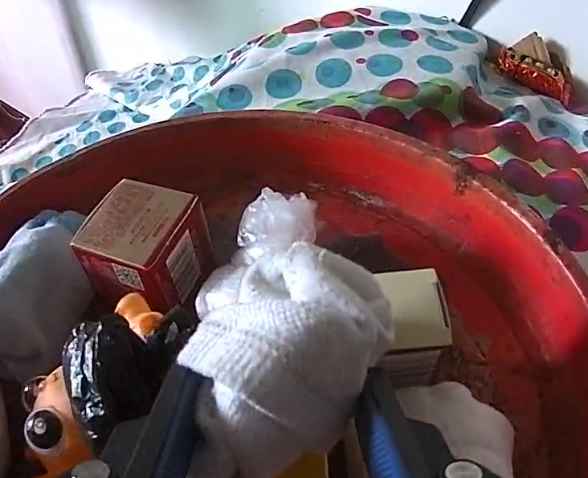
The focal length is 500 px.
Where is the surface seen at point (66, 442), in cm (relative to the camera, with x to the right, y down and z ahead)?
(-7.4, 6.6, 13.8)

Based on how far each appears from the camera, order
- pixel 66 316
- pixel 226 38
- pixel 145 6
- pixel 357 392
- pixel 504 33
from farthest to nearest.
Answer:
1. pixel 145 6
2. pixel 226 38
3. pixel 504 33
4. pixel 66 316
5. pixel 357 392

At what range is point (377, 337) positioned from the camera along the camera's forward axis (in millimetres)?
111

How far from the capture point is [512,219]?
205 mm

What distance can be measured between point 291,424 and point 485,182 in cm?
16.1

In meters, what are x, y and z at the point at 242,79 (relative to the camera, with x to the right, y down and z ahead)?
(-0.035, -0.113, 0.334)

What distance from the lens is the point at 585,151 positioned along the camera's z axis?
0.948 ft

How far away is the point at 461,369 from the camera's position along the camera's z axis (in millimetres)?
198

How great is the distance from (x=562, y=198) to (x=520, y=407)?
0.446 feet

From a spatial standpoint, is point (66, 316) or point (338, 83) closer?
point (66, 316)

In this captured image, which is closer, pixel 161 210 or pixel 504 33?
pixel 161 210

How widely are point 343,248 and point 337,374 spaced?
0.474ft

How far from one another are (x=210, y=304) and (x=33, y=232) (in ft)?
0.327

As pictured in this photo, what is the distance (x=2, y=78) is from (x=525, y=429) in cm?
154.6

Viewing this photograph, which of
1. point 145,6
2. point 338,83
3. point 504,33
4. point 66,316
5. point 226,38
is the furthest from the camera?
point 145,6

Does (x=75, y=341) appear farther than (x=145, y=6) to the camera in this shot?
No

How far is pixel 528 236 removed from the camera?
0.199 metres

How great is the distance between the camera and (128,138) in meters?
0.256

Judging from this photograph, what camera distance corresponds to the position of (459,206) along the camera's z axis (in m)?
0.230

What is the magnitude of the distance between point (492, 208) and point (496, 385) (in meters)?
0.079

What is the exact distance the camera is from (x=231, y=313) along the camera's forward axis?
11.0cm

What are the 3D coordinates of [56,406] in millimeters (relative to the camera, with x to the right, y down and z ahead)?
(-80, 57, 146)

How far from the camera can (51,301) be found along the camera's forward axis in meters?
0.198
